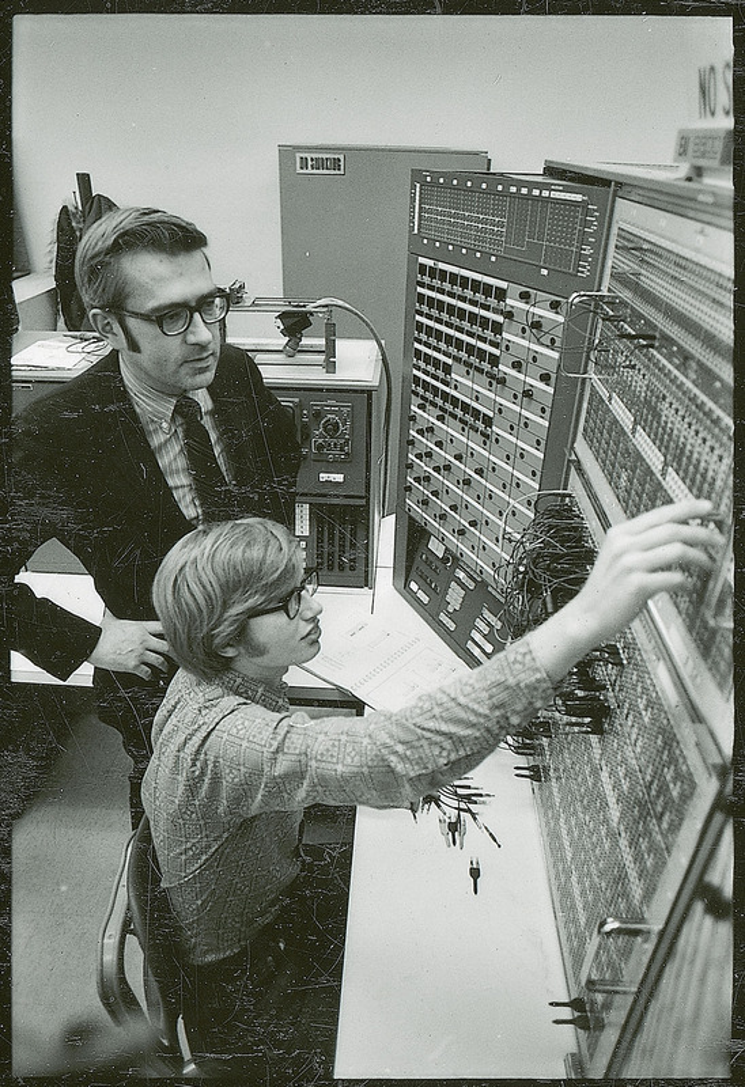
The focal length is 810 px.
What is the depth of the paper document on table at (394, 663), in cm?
148.1
